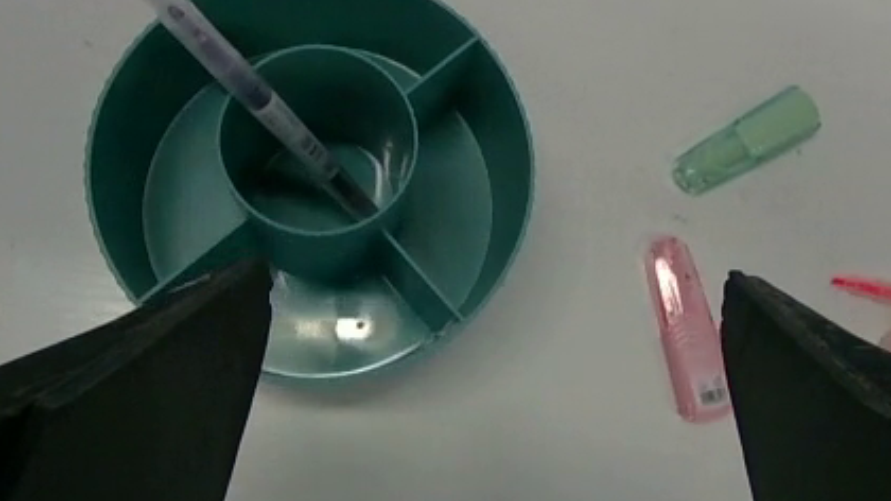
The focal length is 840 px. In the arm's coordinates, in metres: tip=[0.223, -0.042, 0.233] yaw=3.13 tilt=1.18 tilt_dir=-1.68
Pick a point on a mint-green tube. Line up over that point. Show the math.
Mint-green tube: at (747, 141)
Going straight down, the gripper lands at: (395, 374)
Gap right in the picture ≈ 0.166 m
Gap up in the picture ≈ 0.116 m
Picture right, in the arm's axes = (cos(yaw), sin(yaw)) = (cos(3.13), sin(3.13)) = (-1.000, 0.012)
Picture up, in the arm's axes = (-sin(yaw), cos(yaw)) = (-0.012, -1.000)
Move = gap right × picture right + gap up × picture up = 0.166 × (-1.000, 0.012) + 0.116 × (-0.012, -1.000) = (-0.167, -0.114) m
Goal = tip + move = (0.223, -0.042) + (-0.167, -0.114) = (0.056, -0.156) m
Length of the move = √((-0.167)² + (-0.114)²) = 0.202 m
Lined up before moving (within 0.02 m)? 0.202 ≥ 0.02, so no
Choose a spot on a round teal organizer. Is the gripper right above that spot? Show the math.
Round teal organizer: at (132, 100)
Going straight down, the gripper lands at: (395, 374)
Gap right in the picture ≈ -0.104 m
Gap up in the picture ≈ 0.088 m
Picture right, in the arm's axes = (cos(yaw), sin(yaw)) = (cos(3.13), sin(3.13)) = (-1.000, 0.012)
Picture up, in the arm's axes = (-sin(yaw), cos(yaw)) = (-0.012, -1.000)
Move = gap right × picture right + gap up × picture up = -0.104 × (-1.000, 0.012) + 0.088 × (-0.012, -1.000) = (0.103, -0.089) m
Goal = tip + move = (0.223, -0.042) + (0.103, -0.089) = (0.326, -0.131) m
Length of the move = √(0.103² + (-0.089)²) = 0.136 m
Lined up (within 0.02 m)? 0.136 ≥ 0.02, so no
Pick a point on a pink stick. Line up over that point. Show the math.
Pink stick: at (688, 327)
Going straight down, the gripper lands at: (395, 374)
Gap right in the picture ≈ 0.131 m
Gap up in the picture ≈ 0.023 m
Picture right, in the arm's axes = (cos(yaw), sin(yaw)) = (cos(3.13), sin(3.13)) = (-1.000, 0.012)
Picture up, in the arm's axes = (-sin(yaw), cos(yaw)) = (-0.012, -1.000)
Move = gap right × picture right + gap up × picture up = 0.131 × (-1.000, 0.012) + 0.023 × (-0.012, -1.000) = (-0.131, -0.021) m
Goal = tip + move = (0.223, -0.042) + (-0.131, -0.021) = (0.092, -0.063) m
Length of the move = √((-0.131)² + (-0.021)²) = 0.133 m
Lined up before moving (within 0.02 m)? 0.133 ≥ 0.02, so no
